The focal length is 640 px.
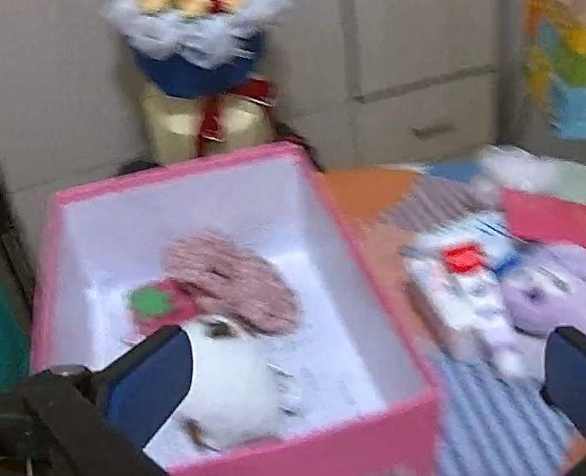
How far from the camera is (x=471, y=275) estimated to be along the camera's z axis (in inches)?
19.12

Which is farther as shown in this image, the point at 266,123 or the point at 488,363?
the point at 266,123

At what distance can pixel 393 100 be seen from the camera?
4.255 ft

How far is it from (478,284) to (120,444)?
43.0 centimetres

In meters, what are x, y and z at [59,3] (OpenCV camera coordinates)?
(-0.408, -0.389, 0.985)

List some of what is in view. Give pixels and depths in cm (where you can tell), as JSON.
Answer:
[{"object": "pink box", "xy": [399, 386]}, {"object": "purple plush", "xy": [553, 296], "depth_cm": 45.0}, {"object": "red card", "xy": [578, 224], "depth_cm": 53.2}, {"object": "flower bouquet", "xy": [191, 37], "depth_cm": 81.2}, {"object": "toothpaste tube", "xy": [468, 301], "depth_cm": 46.7}]

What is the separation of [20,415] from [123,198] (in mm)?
440

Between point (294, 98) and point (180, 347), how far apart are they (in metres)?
1.12

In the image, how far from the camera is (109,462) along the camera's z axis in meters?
0.07

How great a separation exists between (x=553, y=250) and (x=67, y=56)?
881 millimetres

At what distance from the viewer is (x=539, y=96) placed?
1.03m

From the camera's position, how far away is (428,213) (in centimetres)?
63.4

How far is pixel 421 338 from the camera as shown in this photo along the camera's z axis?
0.48m

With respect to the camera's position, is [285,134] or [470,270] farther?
[285,134]

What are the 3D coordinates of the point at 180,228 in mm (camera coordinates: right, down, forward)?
(-96, -7, 543)

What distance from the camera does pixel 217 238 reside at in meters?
0.53

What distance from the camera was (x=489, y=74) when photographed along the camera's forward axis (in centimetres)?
134.3
